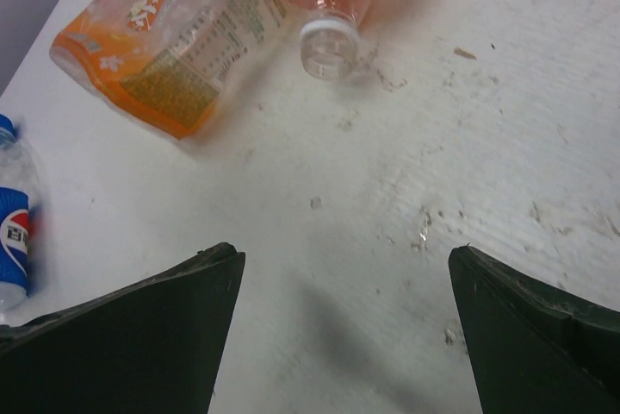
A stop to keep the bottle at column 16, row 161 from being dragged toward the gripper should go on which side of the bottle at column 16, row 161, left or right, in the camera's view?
Right
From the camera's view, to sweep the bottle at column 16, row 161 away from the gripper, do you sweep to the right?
No
